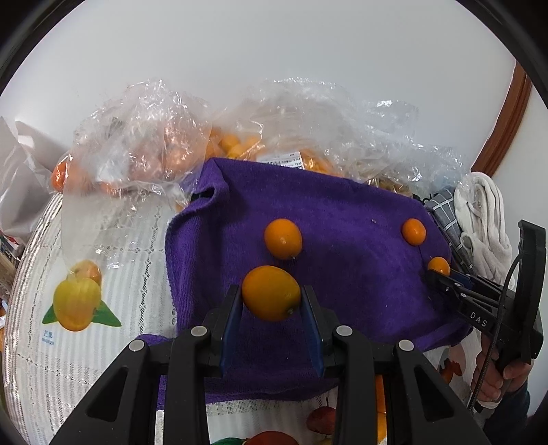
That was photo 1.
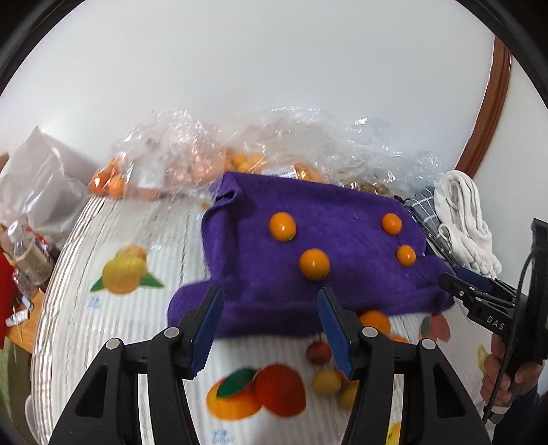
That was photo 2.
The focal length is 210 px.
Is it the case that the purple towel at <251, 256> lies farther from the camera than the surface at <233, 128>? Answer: no
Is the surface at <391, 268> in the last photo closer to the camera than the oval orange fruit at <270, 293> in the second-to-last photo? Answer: no
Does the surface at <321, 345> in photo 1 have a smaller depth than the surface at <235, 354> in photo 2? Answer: yes
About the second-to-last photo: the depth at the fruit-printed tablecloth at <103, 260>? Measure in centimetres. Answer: 14.1
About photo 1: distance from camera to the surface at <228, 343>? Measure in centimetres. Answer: 7.3
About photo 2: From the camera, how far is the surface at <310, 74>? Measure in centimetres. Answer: 29.0
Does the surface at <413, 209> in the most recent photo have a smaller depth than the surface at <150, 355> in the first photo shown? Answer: no
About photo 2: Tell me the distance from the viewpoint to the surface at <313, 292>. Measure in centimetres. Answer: 21.6
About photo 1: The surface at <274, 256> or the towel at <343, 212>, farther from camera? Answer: towel at <343, 212>
